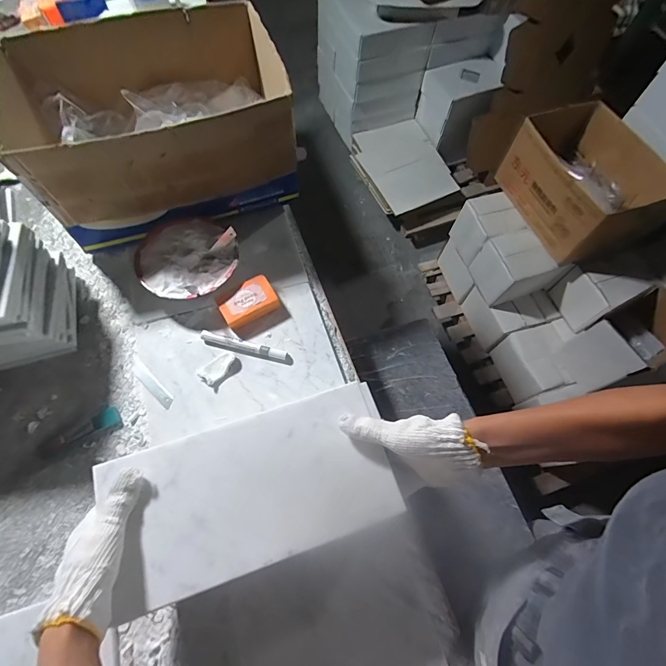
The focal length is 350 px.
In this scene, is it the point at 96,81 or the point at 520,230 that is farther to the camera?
the point at 520,230

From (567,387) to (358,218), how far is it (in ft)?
3.741

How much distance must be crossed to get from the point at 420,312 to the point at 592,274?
23.97 inches

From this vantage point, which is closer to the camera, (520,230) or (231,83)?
(231,83)

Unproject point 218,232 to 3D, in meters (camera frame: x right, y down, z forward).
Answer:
(-0.203, -0.175, 0.634)

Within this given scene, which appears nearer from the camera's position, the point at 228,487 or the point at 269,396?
the point at 228,487

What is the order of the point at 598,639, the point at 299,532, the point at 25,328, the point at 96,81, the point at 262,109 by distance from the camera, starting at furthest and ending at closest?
the point at 96,81 → the point at 262,109 → the point at 25,328 → the point at 299,532 → the point at 598,639

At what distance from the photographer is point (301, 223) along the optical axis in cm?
155.3

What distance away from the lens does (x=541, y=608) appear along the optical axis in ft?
1.073

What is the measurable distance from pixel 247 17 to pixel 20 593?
3.191 feet

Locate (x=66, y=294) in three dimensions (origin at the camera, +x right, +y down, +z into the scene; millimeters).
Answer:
(-446, -61, 598)

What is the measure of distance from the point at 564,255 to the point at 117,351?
1205 mm

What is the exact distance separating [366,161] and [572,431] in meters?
1.629

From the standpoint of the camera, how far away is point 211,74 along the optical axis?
74.1 centimetres

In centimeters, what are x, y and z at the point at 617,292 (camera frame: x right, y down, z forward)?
(88.3, -12.1, 107.9)

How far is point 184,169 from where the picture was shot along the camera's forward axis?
57.6cm

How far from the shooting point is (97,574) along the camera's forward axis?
29.9 cm

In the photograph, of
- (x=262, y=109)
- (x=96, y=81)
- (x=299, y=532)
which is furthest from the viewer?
(x=96, y=81)

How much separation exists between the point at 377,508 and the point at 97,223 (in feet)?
2.047

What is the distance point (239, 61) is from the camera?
2.390 feet

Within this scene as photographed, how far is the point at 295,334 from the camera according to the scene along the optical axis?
1.962 feet

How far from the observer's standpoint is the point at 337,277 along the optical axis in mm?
1561

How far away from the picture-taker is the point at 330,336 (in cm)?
61.1
